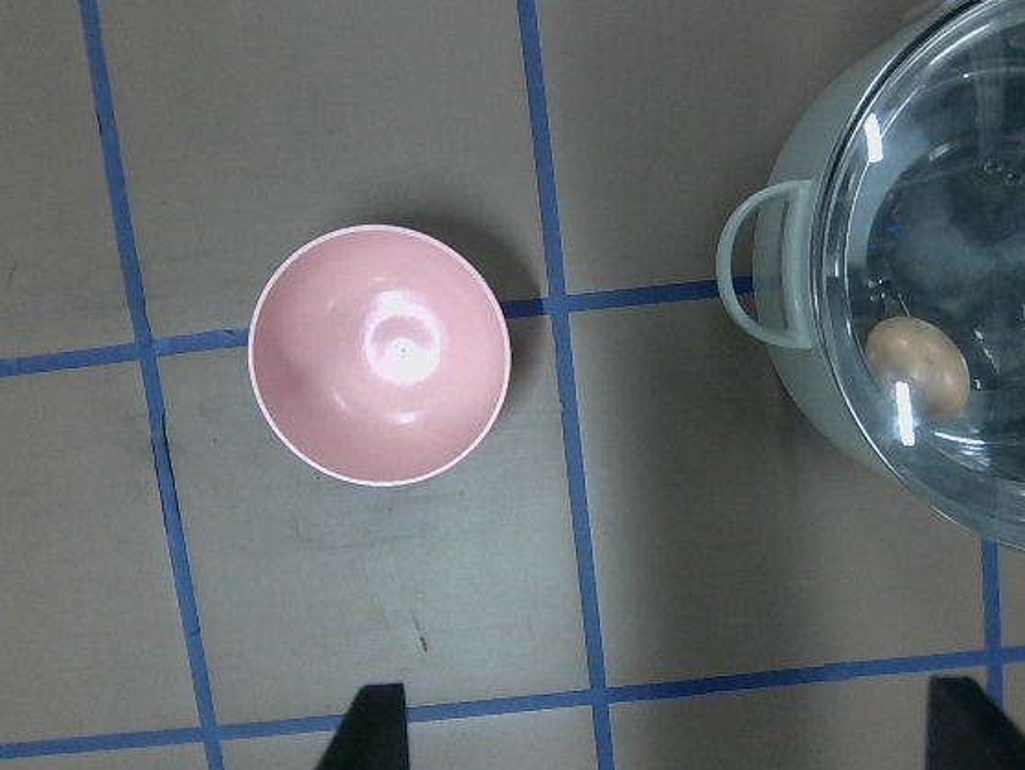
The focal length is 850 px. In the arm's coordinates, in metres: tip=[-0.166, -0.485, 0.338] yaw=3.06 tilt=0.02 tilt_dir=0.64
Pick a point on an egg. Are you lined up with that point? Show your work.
Egg: pixel (909, 352)
Going straight down, the gripper lands at: (622, 424)
Error right in the image ≈ 0.139 m
Error up in the image ≈ 0.045 m
Image right, in the arm's axes = (cos(yaw), sin(yaw)) = (cos(3.06), sin(3.06)) = (-0.997, 0.082)
Image up, in the arm's axes = (-sin(yaw), cos(yaw)) = (-0.082, -0.997)
Move = error right × image right + error up × image up = 0.139 × (-0.997, 0.082) + 0.045 × (-0.082, -0.997) = (-0.142, -0.033) m
Goal = tip + move = (-0.166, -0.485) + (-0.142, -0.033) = (-0.308, -0.518) m
Length of the move = √((-0.142)² + (-0.033)²) = 0.146 m
Lined up (within 0.02 m)? 0.146 ≥ 0.02, so no
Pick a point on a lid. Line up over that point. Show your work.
Lid: pixel (970, 201)
Going straight down, the gripper lands at: (622, 424)
Error right in the image ≈ 0.181 m
Error up in the image ≈ 0.121 m
Image right, in the arm's axes = (cos(yaw), sin(yaw)) = (cos(3.06), sin(3.06)) = (-0.997, 0.082)
Image up, in the arm's axes = (-sin(yaw), cos(yaw)) = (-0.082, -0.997)
Move = error right × image right + error up × image up = 0.181 × (-0.997, 0.082) + 0.121 × (-0.082, -0.997) = (-0.190, -0.106) m
Goal = tip + move = (-0.166, -0.485) + (-0.190, -0.106) = (-0.356, -0.591) m
Length of the move = √((-0.190)² + (-0.106)²) = 0.218 m
Lined up before the move (within 0.02 m)? 0.218 ≥ 0.02, so no
